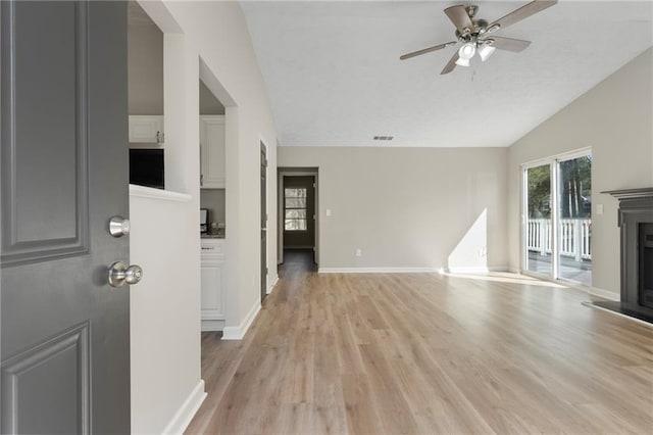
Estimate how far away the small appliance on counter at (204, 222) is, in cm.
343.6
